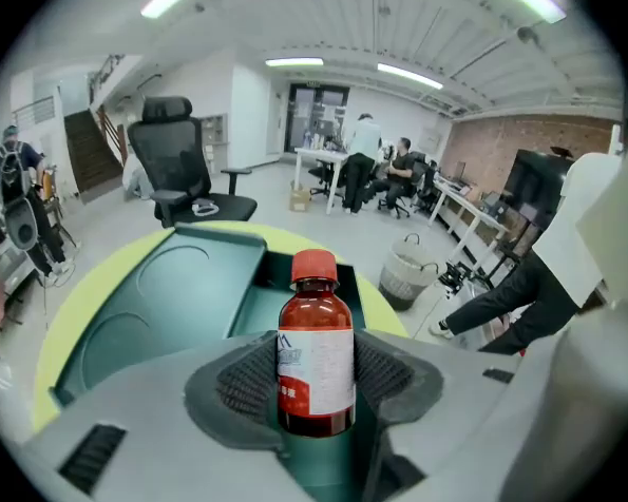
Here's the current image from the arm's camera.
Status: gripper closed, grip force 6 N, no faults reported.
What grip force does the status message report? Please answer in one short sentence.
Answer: The reported grip force is 6 N.
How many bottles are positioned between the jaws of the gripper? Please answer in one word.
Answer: One
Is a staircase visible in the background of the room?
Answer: Yes, a staircase is visible in the background.
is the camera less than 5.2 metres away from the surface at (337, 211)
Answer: yes
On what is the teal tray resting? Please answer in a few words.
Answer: A round, yellow-green surface
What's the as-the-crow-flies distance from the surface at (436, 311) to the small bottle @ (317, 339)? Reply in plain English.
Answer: My estimate is 1.49 metres.
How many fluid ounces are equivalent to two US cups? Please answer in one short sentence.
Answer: Two US cups are equivalent to 16 US fluid ounces.
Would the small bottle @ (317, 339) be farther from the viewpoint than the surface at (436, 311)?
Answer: no
